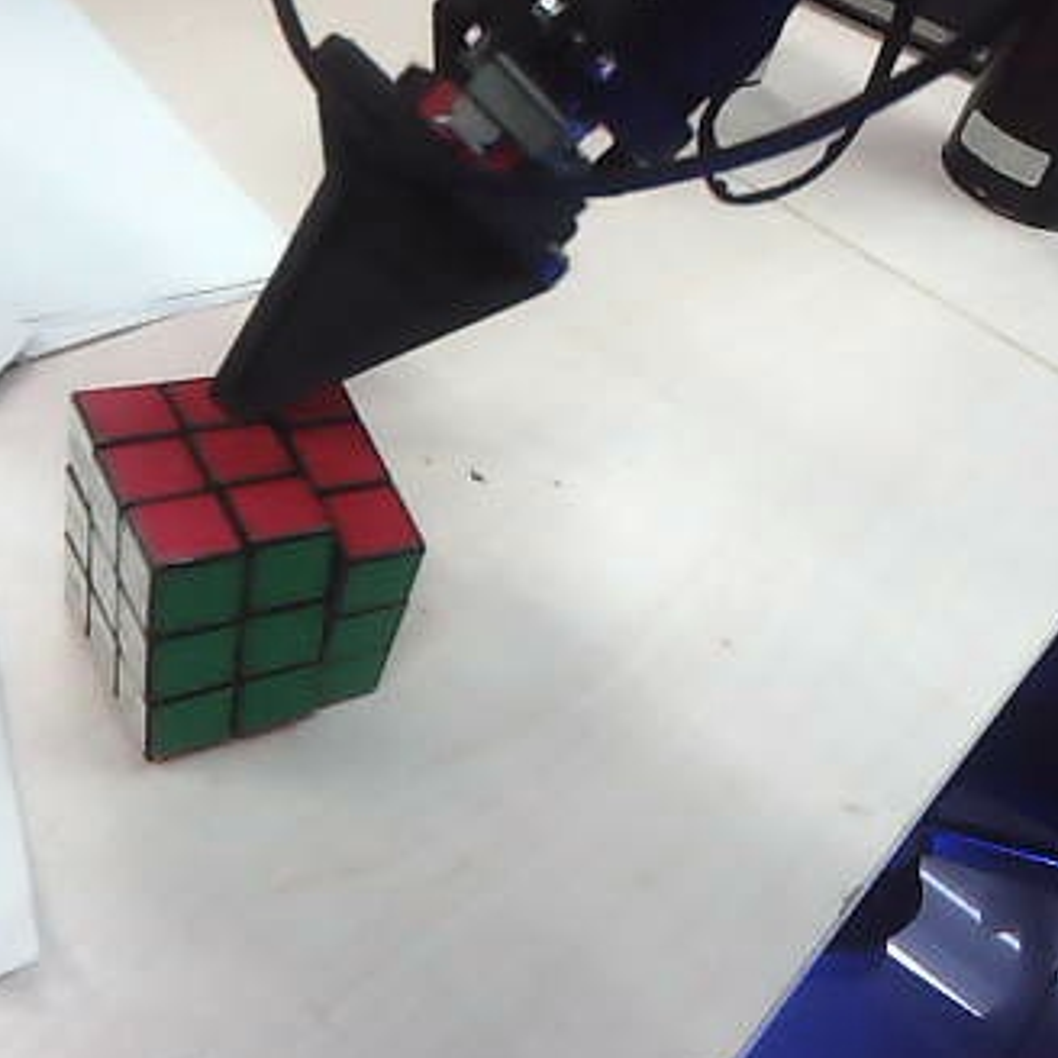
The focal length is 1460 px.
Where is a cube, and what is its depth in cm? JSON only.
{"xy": [243, 546], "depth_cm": 28.5}
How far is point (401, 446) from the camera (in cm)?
41.4
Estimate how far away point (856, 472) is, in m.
0.46
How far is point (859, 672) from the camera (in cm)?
39.6
